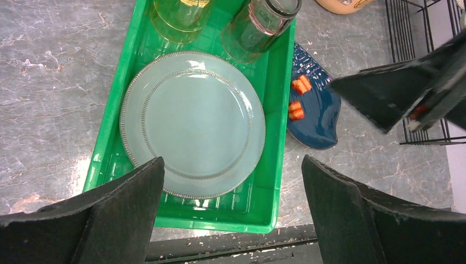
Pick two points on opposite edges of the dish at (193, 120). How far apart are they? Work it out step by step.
Physical size ≈ 21.8 cm
Edges: (135, 76), (251, 171)
Size in pixels = √((251 - 135)² + (171 - 76)²) = 150 px
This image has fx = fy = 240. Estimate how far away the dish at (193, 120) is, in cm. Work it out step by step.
Distance = focal length · physical size / size in pixels = 240 · 21.8 / 150 = 34.9 cm
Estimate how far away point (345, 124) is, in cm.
52.0
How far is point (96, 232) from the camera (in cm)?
7.4
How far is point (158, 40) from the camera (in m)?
0.36
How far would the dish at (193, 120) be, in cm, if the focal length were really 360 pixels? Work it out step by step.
Distance = focal length · physical size / size in pixels = 360 · 21.8 / 150 = 52.3 cm
